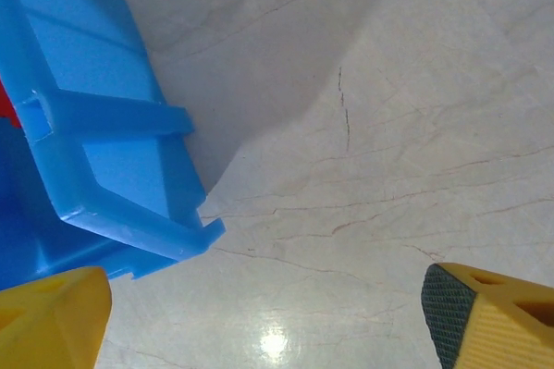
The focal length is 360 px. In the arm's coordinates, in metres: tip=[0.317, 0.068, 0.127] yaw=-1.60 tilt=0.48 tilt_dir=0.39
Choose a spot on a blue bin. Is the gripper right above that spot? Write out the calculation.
Blue bin: pixel (104, 133)
Spot straight below the gripper: (307, 205)
Offset right in the picture ≈ -0.068 m
Offset up in the picture ≈ 0.041 m
Picture right, in the arm's axes = (cos(yaw), sin(yaw)) = (cos(-1.60), sin(-1.60)) = (-0.029, -1.000)
Picture up, in the arm's axes = (-sin(yaw), cos(yaw)) = (1.000, -0.029)
Move = offset right * picture right + offset up * picture up = -0.068 * (-0.029, -1.000) + 0.041 * (1.000, -0.029) = (0.043, 0.067) m
Target = tip + move = (0.317, 0.068) + (0.043, 0.067) = (0.360, 0.135) m
Length of the move = sqrt(0.043^2 + 0.067^2) = 0.080 m
Lined up (within 0.02 m)? 0.080 >= 0.02, so no
